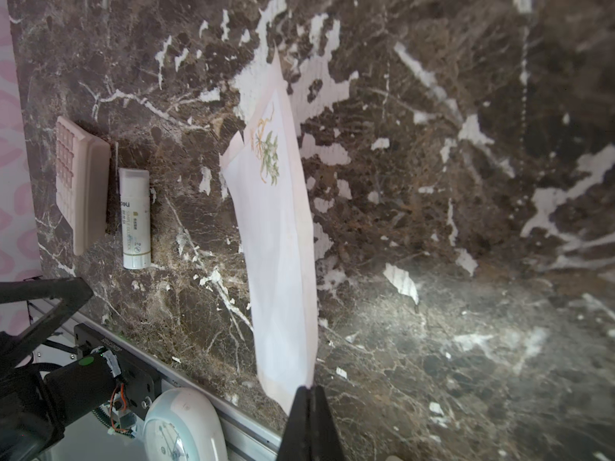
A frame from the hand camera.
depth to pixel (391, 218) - 16cm
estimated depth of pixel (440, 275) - 15cm
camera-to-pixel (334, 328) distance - 19cm
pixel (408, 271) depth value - 16cm
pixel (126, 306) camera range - 33cm
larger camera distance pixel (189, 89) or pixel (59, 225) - Pixel (59, 225)
